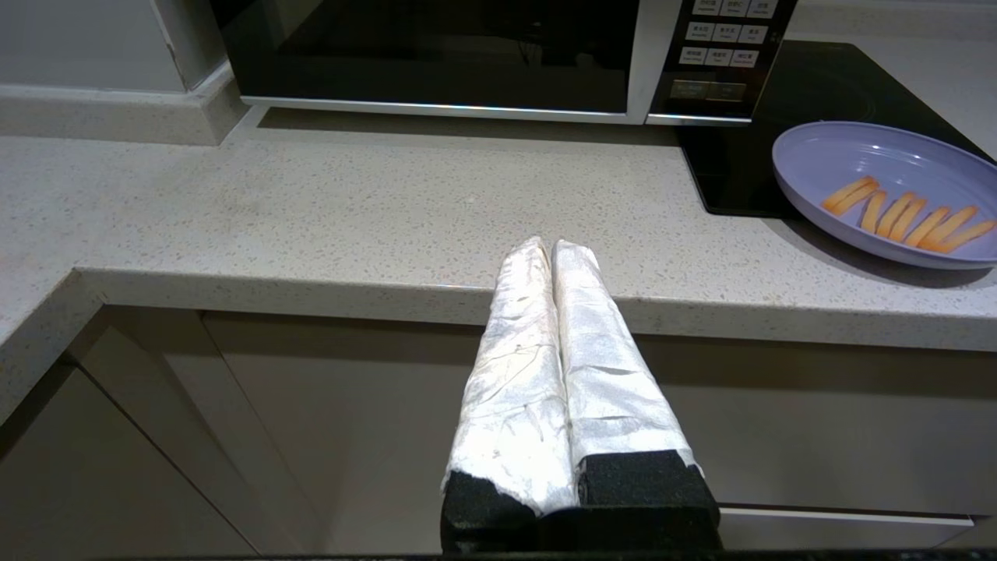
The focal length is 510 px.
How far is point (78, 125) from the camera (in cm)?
48.7
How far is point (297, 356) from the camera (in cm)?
43.4
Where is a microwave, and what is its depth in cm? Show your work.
Position in the image: (586, 61)
Edge pixels: (230, 62), (773, 62)
Size in the image = 773 − 230 = 543 px
Physical size ≈ 48.4 cm
Depth = focal length × physical size ÷ size in the image = 510 × 48.4 ÷ 543 = 45.5 cm
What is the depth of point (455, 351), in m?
0.413
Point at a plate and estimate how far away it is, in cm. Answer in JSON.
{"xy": [829, 153], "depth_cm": 45.8}
